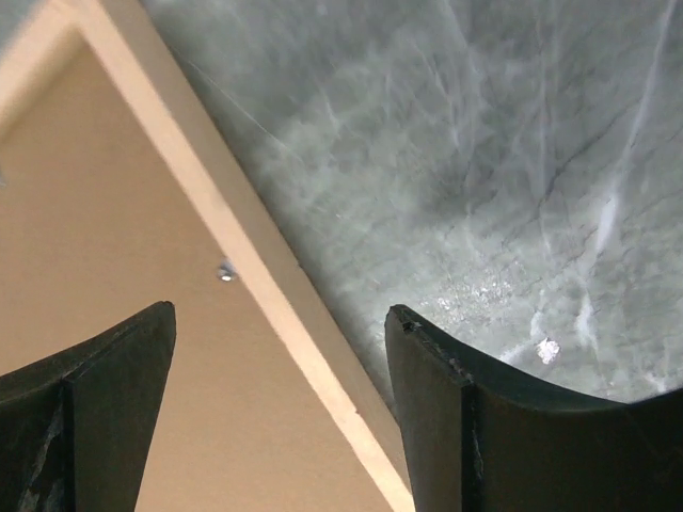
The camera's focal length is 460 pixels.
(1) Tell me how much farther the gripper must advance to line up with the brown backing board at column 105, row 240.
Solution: 70 mm
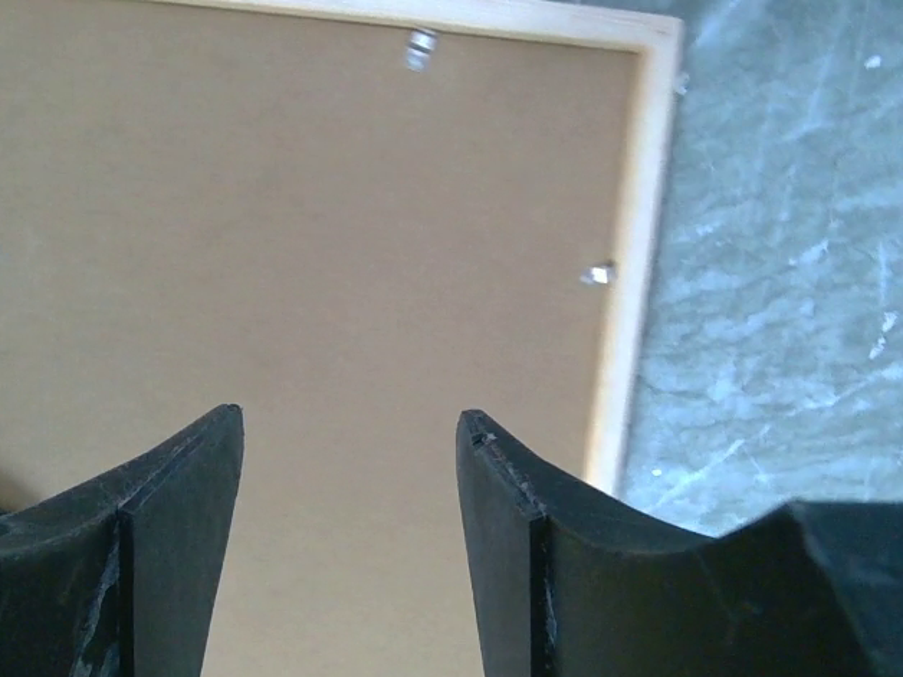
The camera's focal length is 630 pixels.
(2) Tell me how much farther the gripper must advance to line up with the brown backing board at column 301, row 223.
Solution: 148 mm
